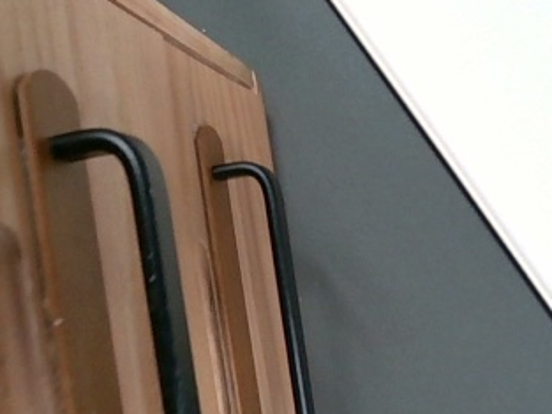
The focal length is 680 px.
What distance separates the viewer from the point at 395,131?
452mm

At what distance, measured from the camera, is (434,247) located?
44.6cm

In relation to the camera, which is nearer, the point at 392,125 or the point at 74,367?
the point at 74,367

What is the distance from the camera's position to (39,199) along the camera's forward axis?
190 mm

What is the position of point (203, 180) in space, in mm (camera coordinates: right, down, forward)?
(-35, -12, 324)

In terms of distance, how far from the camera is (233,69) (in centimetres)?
41.9

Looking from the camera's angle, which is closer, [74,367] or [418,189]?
[74,367]

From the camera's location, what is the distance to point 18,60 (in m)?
0.20

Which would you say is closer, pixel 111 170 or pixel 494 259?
pixel 111 170

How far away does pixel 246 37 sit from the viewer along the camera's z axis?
477 mm

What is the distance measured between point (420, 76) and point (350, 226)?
106 mm

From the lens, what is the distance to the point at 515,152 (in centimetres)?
43.1

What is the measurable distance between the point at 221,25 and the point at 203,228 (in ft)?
0.71

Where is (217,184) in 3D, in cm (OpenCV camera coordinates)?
(-2.9, -1.1, 34.1)

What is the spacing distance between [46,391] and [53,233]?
4.5 cm

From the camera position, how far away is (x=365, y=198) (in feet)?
1.50

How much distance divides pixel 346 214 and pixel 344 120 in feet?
0.20

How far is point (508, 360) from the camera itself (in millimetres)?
433

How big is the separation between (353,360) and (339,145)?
5.72 inches

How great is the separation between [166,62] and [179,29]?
0.108ft

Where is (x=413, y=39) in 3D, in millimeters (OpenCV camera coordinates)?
(87, -106, 447)

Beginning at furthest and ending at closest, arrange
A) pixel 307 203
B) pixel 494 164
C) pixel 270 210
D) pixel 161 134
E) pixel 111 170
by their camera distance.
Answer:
pixel 307 203 > pixel 494 164 > pixel 270 210 > pixel 161 134 > pixel 111 170

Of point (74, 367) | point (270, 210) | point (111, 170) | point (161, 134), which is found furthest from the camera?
point (270, 210)
